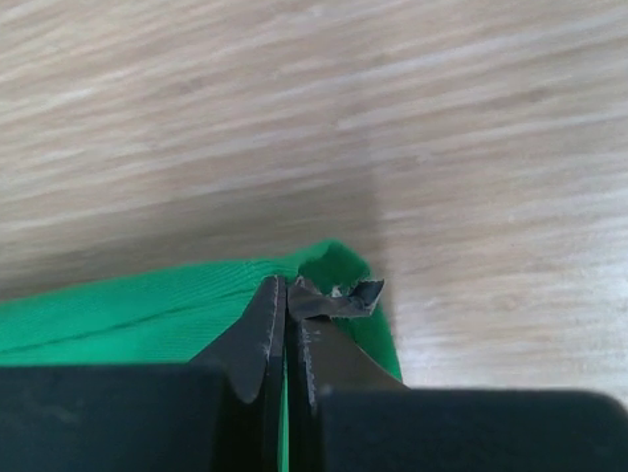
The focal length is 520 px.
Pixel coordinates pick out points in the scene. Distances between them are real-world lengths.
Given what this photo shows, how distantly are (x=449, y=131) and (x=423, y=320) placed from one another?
82 mm

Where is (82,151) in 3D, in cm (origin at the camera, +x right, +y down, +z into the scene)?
(-12.4, -4.5, 27.2)

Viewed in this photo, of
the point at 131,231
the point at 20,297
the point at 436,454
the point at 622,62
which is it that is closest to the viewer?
the point at 436,454

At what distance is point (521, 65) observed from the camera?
20.5 cm

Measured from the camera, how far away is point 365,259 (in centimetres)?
23.4

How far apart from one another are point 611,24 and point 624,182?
0.194 ft

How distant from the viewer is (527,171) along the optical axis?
0.209m

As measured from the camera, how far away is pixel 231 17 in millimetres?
237

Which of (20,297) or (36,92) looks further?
(20,297)

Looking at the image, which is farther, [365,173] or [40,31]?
[40,31]

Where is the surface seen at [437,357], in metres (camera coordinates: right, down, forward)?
(0.054, 0.053, 0.230)

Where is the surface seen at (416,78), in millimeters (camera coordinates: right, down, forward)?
(43, -66, 217)

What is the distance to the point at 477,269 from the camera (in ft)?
0.722

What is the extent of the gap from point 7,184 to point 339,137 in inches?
7.81

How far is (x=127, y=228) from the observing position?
0.886 ft

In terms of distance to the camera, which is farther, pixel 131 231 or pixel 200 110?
pixel 131 231

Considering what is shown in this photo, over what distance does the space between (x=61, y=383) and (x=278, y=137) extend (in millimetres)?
207

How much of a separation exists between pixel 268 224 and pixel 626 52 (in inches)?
6.30

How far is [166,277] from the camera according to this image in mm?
269

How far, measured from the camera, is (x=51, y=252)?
0.288m

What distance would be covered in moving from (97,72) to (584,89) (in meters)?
0.227

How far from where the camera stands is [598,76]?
0.648 feet

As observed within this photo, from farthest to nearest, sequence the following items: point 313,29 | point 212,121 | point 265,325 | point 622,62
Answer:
1. point 212,121
2. point 313,29
3. point 622,62
4. point 265,325
